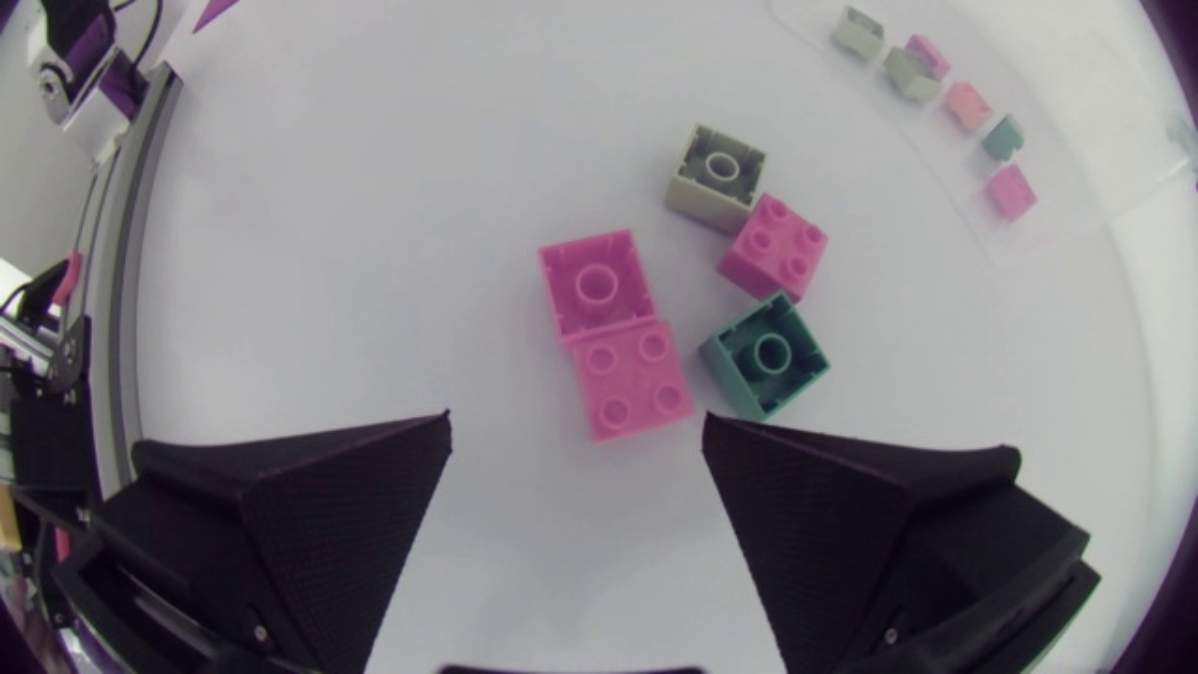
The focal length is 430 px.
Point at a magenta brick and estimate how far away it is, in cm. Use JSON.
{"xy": [601, 302], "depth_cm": 12.9}
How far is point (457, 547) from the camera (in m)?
0.13
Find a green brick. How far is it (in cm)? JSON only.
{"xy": [762, 356], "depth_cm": 13.5}
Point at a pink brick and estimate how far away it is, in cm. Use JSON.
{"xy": [772, 259], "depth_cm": 13.9}
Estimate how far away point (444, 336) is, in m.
0.15
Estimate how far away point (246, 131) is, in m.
0.19
